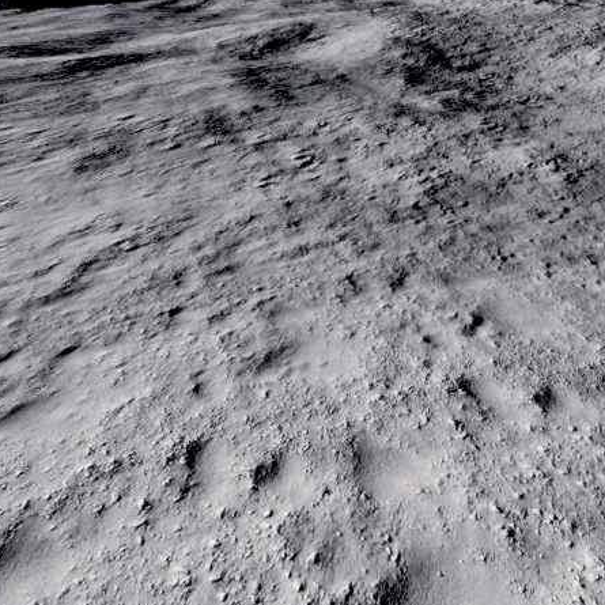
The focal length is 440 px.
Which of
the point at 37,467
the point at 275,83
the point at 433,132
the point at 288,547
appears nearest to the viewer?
the point at 288,547

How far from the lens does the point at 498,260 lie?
1126cm

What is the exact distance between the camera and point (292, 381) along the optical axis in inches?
275

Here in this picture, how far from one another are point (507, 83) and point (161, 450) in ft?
127

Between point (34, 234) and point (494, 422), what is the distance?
14115mm

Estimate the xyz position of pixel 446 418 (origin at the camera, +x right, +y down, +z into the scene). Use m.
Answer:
(1.96, 1.59, 6.18)

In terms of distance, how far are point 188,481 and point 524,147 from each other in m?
21.7

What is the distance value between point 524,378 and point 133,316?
24.0 ft

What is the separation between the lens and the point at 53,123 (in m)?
27.5

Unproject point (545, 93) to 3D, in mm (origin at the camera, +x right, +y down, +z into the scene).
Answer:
(16906, -14692, 31891)

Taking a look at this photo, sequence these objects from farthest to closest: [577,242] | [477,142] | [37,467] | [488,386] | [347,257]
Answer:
[477,142] → [577,242] → [347,257] → [488,386] → [37,467]

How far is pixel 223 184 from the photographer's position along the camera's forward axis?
57.4 ft

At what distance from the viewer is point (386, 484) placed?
5.20 m

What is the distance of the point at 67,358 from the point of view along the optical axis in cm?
771

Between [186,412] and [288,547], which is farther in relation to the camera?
[186,412]

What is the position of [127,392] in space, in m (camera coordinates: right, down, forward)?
(-2.84, 1.44, 6.80)

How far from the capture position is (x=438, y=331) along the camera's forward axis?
828 centimetres

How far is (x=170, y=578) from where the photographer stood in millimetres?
4206

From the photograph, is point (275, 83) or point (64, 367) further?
point (275, 83)

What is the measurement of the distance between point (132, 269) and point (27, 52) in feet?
248

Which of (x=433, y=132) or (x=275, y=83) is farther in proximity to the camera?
(x=275, y=83)

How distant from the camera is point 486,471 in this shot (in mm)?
5373

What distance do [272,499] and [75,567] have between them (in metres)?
2.14
